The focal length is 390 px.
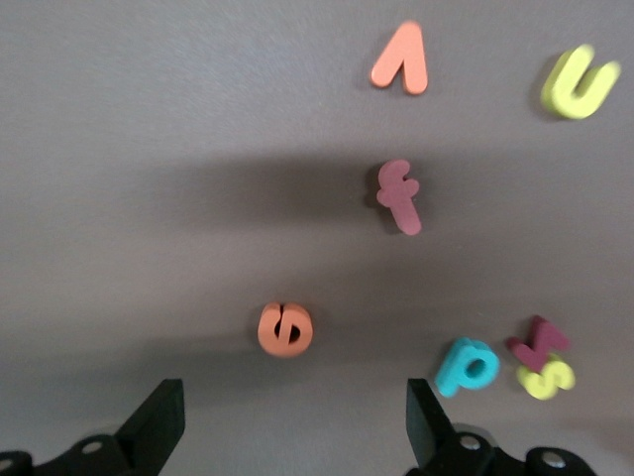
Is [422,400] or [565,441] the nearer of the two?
[422,400]

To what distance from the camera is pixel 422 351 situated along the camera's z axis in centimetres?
19.5

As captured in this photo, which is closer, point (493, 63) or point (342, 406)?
point (493, 63)

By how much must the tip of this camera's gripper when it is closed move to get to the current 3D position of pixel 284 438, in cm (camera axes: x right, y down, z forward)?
(-0.9, 4.3, 4.1)

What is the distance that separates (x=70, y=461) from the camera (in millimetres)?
98

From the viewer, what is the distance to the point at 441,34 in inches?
5.98

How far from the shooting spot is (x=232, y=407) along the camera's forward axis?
19.7 centimetres

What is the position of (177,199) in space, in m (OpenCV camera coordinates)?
(-0.061, -0.018, 0.164)

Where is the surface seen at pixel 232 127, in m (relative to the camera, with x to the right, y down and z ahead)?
(-0.036, -0.047, 0.157)

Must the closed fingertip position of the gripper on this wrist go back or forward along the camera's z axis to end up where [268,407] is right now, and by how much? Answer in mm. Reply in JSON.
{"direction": "forward", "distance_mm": 34}

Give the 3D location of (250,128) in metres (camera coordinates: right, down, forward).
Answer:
(-0.029, -0.047, 0.157)

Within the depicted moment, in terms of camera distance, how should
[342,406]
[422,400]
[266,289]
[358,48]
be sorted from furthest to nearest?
[342,406]
[266,289]
[358,48]
[422,400]

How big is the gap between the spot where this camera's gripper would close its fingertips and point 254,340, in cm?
3.4

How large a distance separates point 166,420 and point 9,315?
0.331ft

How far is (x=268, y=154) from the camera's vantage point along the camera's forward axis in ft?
0.528

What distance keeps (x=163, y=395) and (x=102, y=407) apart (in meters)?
0.084

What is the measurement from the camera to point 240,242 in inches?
6.75

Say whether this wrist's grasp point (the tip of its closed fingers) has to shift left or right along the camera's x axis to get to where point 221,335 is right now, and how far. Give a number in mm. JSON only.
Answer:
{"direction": "left", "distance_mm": 37}

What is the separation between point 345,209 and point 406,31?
7.4 cm

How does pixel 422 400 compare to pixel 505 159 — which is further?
pixel 505 159

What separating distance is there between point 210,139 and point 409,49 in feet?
0.283

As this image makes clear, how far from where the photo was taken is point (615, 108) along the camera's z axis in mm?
166

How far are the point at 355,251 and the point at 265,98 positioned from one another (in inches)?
2.99

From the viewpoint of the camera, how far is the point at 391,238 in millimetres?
176

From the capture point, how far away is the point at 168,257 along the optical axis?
17.1cm

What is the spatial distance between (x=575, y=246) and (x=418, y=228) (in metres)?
0.082

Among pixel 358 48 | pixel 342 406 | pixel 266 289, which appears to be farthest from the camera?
pixel 342 406
